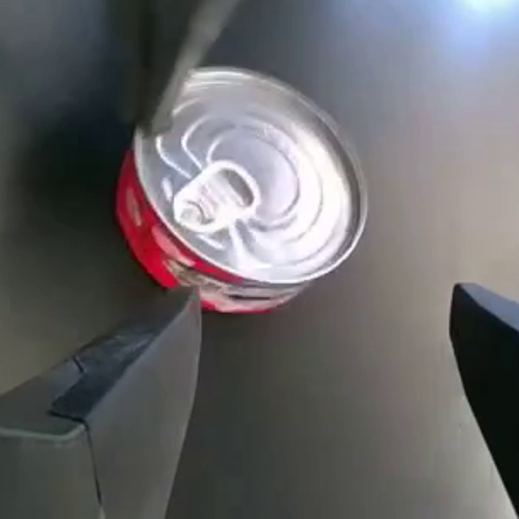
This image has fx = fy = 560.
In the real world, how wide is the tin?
8.6 cm or so.

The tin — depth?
18.4 cm from the camera.

